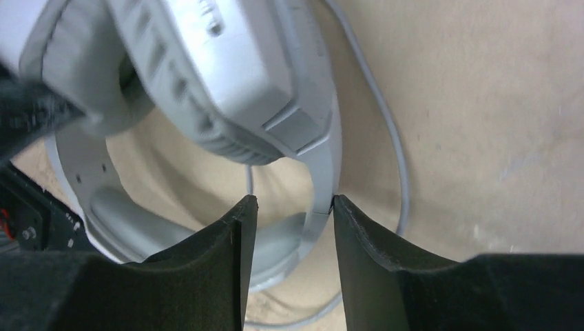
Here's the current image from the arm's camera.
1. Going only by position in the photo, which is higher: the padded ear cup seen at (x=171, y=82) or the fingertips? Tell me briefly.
The padded ear cup seen at (x=171, y=82) is higher in the photo.
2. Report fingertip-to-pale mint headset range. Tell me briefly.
7.9 cm from the fingertips.
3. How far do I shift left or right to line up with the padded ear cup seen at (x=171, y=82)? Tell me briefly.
Just about 4.1 cm to the left.
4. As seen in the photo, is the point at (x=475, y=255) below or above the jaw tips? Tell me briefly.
In the photo, the point at (x=475, y=255) is below the jaw tips.
